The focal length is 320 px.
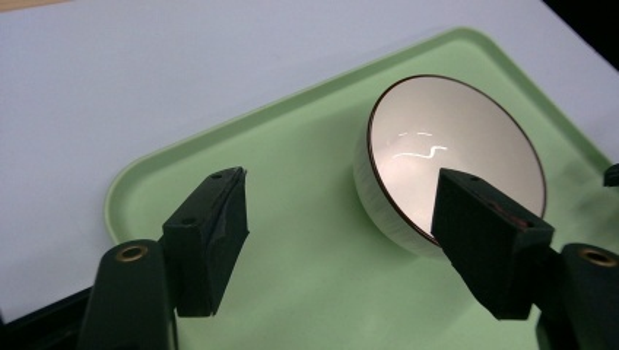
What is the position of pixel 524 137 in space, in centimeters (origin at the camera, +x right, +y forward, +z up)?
(13.8, 20.2, 2.4)

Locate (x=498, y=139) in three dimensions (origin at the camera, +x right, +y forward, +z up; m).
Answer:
(0.127, 0.211, 0.024)

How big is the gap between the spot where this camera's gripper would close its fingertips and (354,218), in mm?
111

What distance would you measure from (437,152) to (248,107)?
0.144 m

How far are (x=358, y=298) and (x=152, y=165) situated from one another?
152 mm

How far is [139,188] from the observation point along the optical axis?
19.2 cm

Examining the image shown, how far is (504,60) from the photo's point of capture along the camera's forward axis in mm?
323

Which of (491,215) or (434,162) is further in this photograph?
(434,162)

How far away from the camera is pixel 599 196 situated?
0.954 feet

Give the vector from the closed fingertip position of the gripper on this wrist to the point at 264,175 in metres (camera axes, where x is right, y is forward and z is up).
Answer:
(-0.040, 0.102, 0.007)

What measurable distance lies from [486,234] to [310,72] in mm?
219

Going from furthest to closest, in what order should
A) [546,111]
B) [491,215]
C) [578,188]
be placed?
[546,111], [578,188], [491,215]

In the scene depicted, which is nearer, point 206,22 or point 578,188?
point 206,22

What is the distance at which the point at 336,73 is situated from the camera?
0.893 ft

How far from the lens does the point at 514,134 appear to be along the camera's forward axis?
205 millimetres

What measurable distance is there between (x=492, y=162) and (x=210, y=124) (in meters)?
0.196

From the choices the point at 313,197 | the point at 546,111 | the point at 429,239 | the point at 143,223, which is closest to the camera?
the point at 429,239

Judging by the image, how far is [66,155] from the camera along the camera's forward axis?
0.627ft

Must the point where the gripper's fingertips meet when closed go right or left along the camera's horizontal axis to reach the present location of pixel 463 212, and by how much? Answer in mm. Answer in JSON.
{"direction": "right", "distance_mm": 32}

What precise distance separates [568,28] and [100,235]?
1.798ft

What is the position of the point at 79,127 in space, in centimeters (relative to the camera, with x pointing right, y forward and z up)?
(-14.6, 20.0, 3.0)

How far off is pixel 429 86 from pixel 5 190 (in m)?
0.260

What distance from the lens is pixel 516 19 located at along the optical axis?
378mm

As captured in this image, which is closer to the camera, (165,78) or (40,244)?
(40,244)

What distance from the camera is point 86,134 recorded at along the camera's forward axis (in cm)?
19.9

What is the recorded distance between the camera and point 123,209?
18.4 cm

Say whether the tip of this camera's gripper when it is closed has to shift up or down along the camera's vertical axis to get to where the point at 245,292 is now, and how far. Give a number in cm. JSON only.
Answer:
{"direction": "down", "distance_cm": 6.1}
